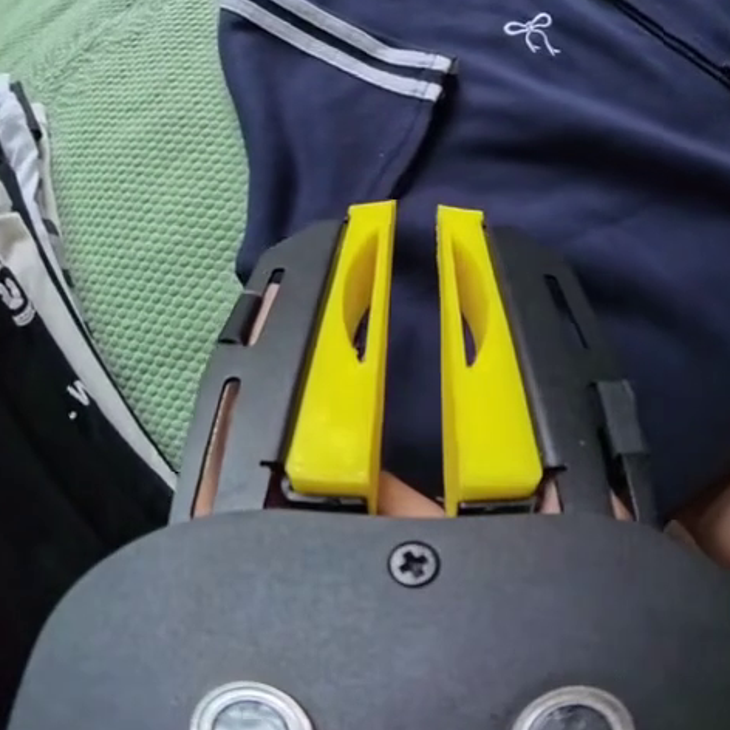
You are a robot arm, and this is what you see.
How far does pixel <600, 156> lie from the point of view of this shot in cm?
26.9
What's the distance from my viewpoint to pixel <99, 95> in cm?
31.0
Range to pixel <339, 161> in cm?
29.0
